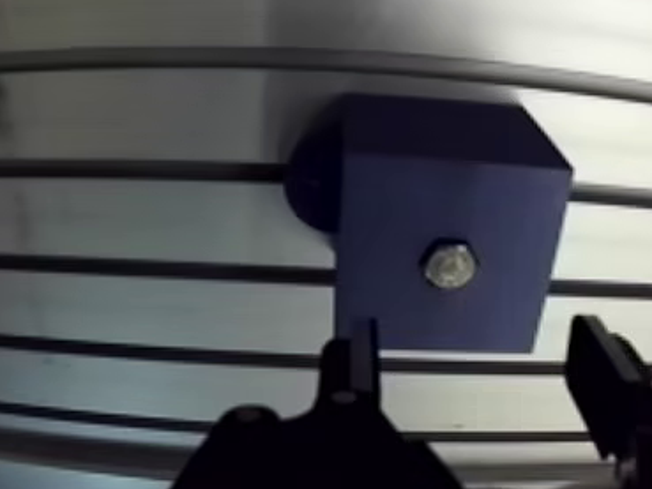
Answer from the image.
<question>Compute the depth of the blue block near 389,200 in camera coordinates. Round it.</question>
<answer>21 cm</answer>
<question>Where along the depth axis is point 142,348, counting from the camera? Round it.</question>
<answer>34 cm</answer>
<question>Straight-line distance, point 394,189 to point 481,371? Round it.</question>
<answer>16 cm</answer>
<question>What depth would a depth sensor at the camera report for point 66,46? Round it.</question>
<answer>26 cm</answer>
